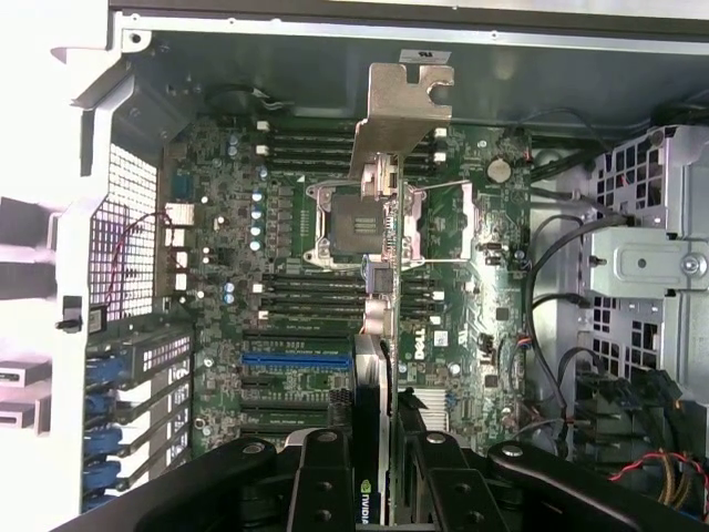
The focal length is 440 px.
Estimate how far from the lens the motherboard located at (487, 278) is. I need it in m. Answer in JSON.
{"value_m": 0.375}
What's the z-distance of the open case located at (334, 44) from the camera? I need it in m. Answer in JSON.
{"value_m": 0.239}
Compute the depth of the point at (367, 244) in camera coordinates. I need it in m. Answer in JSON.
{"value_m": 0.372}
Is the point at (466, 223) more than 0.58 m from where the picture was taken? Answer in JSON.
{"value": false}
